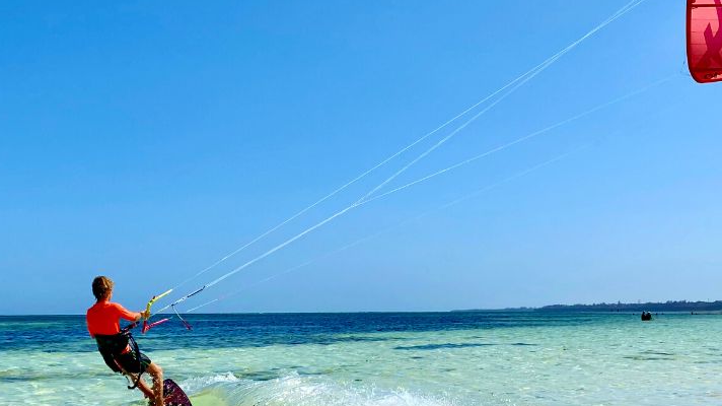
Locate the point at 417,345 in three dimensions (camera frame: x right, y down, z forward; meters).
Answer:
(2.94, 7.53, 35.98)

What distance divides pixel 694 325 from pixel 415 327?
89.4 ft

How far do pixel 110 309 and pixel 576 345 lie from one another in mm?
26812

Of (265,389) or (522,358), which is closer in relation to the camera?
(265,389)

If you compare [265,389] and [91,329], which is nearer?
[91,329]

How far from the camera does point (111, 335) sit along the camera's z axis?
11.0m

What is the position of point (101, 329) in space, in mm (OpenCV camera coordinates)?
(-4241, 2078, 11033)

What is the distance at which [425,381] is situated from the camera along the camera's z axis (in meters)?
17.8

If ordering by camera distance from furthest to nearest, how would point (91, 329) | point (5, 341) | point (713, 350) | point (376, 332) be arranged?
point (376, 332)
point (5, 341)
point (713, 350)
point (91, 329)

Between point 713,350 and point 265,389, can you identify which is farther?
point 713,350

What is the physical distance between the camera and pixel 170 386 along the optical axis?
12.2 metres

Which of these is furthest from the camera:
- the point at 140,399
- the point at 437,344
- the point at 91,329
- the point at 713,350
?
the point at 437,344

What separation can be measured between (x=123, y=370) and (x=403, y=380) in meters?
8.59

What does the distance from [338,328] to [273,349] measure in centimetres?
3818

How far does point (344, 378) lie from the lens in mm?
18836

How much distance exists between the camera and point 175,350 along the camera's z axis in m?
31.5

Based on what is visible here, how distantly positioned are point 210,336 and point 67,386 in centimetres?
3232

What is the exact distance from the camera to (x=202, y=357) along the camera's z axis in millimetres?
26844

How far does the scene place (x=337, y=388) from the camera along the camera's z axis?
1588 cm

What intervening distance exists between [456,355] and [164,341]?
2065 cm

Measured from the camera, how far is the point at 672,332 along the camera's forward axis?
4899 centimetres

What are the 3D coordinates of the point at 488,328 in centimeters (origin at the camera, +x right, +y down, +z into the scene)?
(1196, 1189, 6471)

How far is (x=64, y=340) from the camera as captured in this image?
143ft
